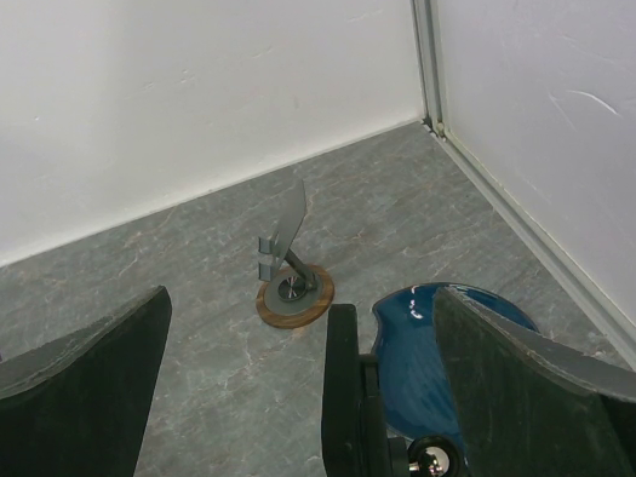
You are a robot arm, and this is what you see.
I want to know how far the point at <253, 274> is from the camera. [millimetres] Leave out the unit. 606
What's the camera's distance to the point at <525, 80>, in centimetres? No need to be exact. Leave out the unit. 51
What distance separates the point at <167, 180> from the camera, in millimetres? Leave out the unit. 783
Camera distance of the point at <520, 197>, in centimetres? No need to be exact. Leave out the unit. 61
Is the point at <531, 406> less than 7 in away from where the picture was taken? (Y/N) Y
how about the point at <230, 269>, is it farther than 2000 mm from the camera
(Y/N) N
